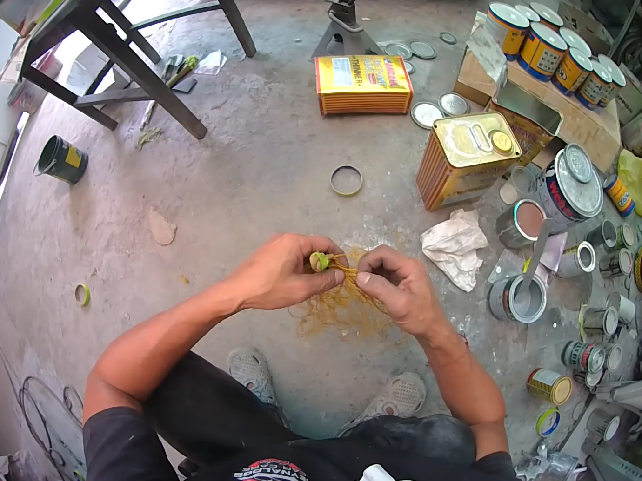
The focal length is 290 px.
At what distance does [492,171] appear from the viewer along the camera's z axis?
1.588 ft

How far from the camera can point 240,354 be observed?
24.85 inches

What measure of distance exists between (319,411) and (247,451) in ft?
1.070

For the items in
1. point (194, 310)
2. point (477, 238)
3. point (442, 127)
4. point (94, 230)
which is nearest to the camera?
point (194, 310)

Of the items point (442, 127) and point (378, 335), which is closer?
point (442, 127)

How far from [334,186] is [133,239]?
0.678m

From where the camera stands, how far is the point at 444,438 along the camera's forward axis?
0.776 ft

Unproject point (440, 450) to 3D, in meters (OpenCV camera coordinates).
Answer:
(0.133, 0.220, 0.224)

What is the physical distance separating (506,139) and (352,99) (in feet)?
1.346

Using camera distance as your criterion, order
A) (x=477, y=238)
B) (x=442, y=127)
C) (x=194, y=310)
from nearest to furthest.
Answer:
(x=194, y=310)
(x=442, y=127)
(x=477, y=238)

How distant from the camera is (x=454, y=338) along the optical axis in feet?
0.993

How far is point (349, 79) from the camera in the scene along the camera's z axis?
676 millimetres

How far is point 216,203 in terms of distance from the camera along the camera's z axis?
0.778 m

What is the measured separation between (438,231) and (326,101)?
43.3 centimetres

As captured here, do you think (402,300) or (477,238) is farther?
(477,238)

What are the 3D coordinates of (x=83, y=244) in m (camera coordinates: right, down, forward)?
(-0.951, 0.002, 0.856)

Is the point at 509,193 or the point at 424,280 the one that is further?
the point at 509,193

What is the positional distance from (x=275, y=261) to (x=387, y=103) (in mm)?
617

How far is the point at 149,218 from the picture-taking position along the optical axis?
0.807 meters

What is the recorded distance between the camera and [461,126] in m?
0.464

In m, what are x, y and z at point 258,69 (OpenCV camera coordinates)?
(-0.209, -0.614, 0.867)

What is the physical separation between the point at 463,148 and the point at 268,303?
426 mm

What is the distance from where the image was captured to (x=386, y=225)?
2.276 feet
